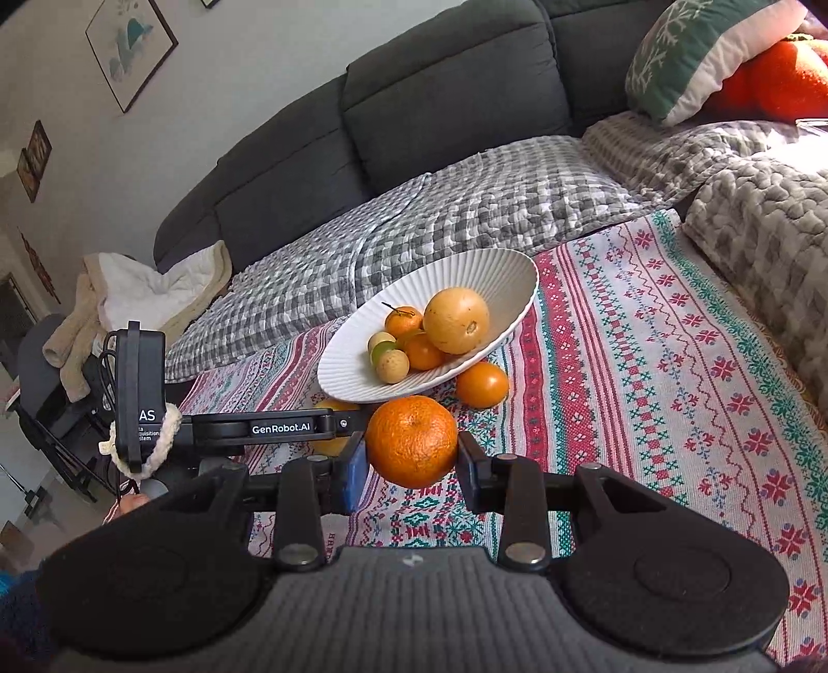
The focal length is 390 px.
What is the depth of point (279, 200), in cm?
105.0
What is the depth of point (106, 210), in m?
1.50
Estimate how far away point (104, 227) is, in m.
1.56
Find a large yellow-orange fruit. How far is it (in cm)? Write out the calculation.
Pixel: (455, 319)
Edges: (433, 343), (479, 296)
Span in pixels = sqrt((479 - 433)**2 + (343 - 296)**2) = 66 px
Physical span ~ 4.8 cm
Depth = focal length * physical span / span in pixels = 390 * 4.8 / 66 = 28.4 cm
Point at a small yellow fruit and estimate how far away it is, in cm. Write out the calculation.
Pixel: (392, 365)
Edges: (376, 370), (409, 362)
Span in pixels = sqrt((409 - 376)**2 + (370 - 362)**2) = 34 px
Physical span ~ 2.6 cm
Depth = focal length * physical span / span in pixels = 390 * 2.6 / 34 = 29.8 cm
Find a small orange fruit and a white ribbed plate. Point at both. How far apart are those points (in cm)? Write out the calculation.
Small orange fruit: at (481, 386), depth ~ 25.5 cm
White ribbed plate: at (504, 276), depth ~ 33.5 cm
Difference across the image ~ 9.8 cm
Depth difference = 33.5 - 25.5 = 8.0 cm
Distance = sqrt(difference across the image**2 + depth difference**2) = sqrt(9.8**2 + 8.0**2) = 12.7 cm
